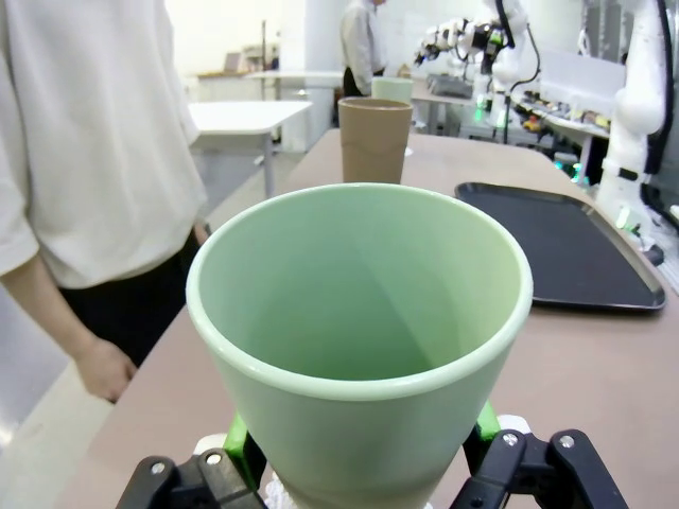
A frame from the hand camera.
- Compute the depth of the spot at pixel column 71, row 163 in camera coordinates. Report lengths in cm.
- Approximately 39 cm.
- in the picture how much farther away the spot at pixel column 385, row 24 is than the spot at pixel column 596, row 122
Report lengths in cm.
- Approximately 254 cm.
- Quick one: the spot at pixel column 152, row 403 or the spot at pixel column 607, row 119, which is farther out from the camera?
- The spot at pixel column 607, row 119.
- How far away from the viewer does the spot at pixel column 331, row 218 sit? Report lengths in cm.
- Approximately 12 cm.
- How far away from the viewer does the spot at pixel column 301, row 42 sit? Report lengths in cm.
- Approximately 339 cm.
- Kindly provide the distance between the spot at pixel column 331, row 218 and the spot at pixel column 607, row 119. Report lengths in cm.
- Approximately 253 cm.
